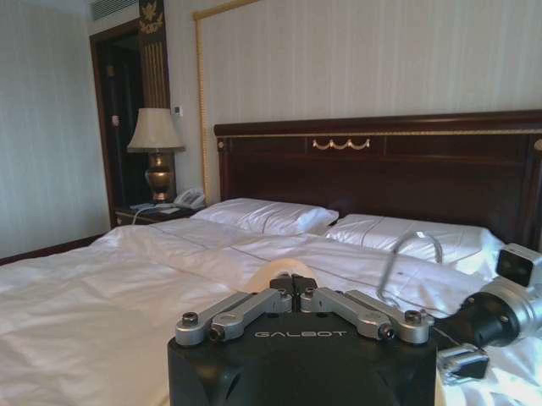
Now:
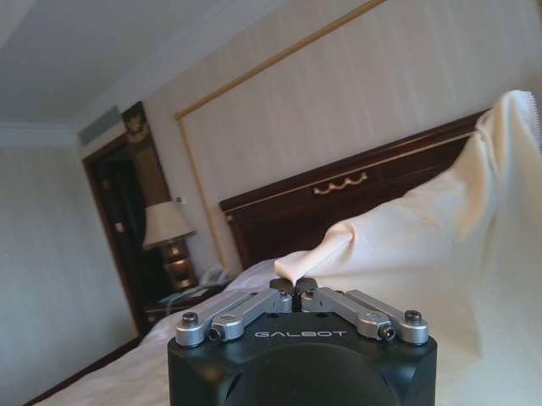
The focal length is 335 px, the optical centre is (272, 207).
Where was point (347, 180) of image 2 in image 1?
[349, 142]
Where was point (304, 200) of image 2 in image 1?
[300, 149]
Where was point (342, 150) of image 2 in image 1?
[355, 107]
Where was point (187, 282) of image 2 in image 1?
[163, 196]
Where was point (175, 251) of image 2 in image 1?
[159, 162]
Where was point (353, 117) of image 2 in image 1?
[379, 74]
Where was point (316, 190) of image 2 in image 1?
[314, 143]
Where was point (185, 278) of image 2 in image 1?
[162, 192]
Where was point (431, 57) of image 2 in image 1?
[491, 26]
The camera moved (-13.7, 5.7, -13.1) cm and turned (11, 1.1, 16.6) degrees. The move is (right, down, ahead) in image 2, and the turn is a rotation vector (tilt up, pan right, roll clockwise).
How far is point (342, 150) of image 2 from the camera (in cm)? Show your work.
In image 1: (355, 107)
Lens distortion: small
Corrected for the turn = (355, 107) rotated by (-11, -1.1, -16.6) degrees = (323, 156)
Disparity in x = 323 - 342 = -19 px
Pixels from centre = 323 - 272 = 51 px
Depth = (focal length · move right - pixels from centre · move ahead) / disparity = (335 · (-13.7) - 51 · (-13.1)) / (-19) = (-4589.5 - (-668.1)) / (-19) = -3921.4 / (-19) = 206.4 cm
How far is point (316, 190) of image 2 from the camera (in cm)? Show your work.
In image 1: (314, 143)
Lens distortion: small
Corrected for the turn = (314, 143) rotated by (-11, -1.1, -16.6) degrees = (296, 199)
Disparity in x = 296 - 316 = -20 px
Pixels from centre = 296 - 272 = 24 px
Depth = (focal length · move right - pixels from centre · move ahead) / disparity = (335 · (-13.7) - 24 · (-13.1)) / (-20) = (-4589.5 - (-314.4)) / (-20) = -4275.1 / (-20) = 213.8 cm
